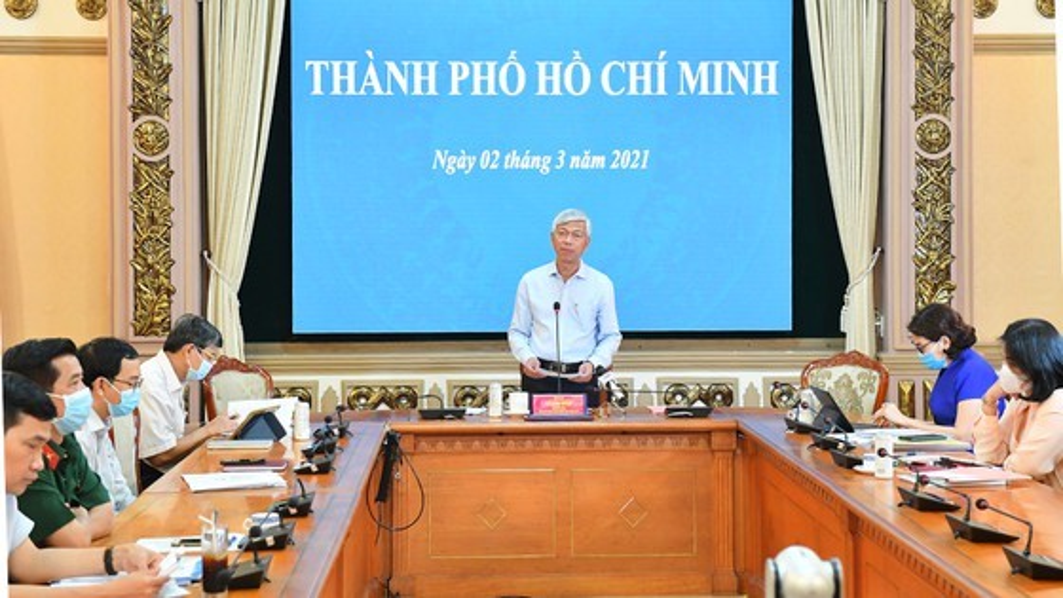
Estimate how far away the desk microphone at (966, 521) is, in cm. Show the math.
Opposite edges: (923, 477), (1000, 544)
Real size across the line of sight ≈ 22.6 cm
Size in pixels = √((1000 - 923)² + (544 - 477)²) = 102 px
Focal length ≈ 1420 px
Depth = focal length × real size / size in pixels = 1420 × 22.6 / 102 = 314.6 cm
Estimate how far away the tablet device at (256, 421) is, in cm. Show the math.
Opposite edges: (233, 433), (287, 433)
Real size across the line of sight ≈ 19.3 cm
Size in pixels = 287 - 233 = 54 px
Depth = focal length × real size / size in pixels = 1420 × 19.3 / 54 = 507.5 cm
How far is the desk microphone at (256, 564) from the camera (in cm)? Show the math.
Opposite edges: (251, 527), (249, 589)
Real size across the line of sight ≈ 12.1 cm
Size in pixels = √((251 - 249)² + (589 - 527)²) = 62 px
Depth = focal length × real size / size in pixels = 1420 × 12.1 / 62 = 277.1 cm
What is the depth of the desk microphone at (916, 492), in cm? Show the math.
Opposite edges: (877, 452), (948, 512)
Real size across the line of sight ≈ 23.6 cm
Size in pixels = √((948 - 877)² + (512 - 452)²) = 93 px
Depth = focal length × real size / size in pixels = 1420 × 23.6 / 93 = 360.3 cm
